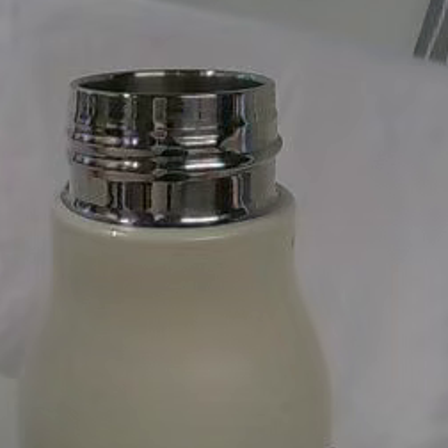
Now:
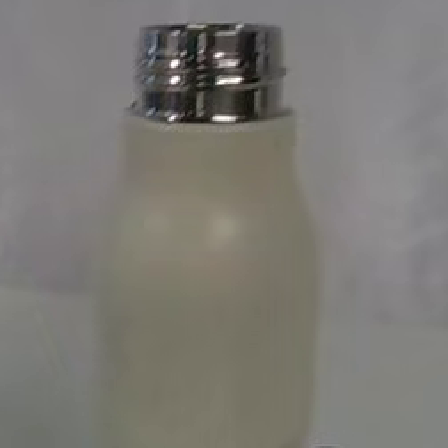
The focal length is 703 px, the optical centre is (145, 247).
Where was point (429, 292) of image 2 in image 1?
out of view
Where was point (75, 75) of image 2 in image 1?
hidden
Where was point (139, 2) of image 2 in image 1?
hidden
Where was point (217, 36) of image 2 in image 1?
moved
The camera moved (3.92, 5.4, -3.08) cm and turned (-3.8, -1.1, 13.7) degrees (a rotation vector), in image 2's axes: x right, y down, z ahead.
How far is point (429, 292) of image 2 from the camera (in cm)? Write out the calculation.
Same point in image 1: out of view, so can't triangulate
Estimated depth ≈ 56.9 cm
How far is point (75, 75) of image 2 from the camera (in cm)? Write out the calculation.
Same point in image 1: hidden, so can't triangulate
Estimated depth ≈ 58.6 cm
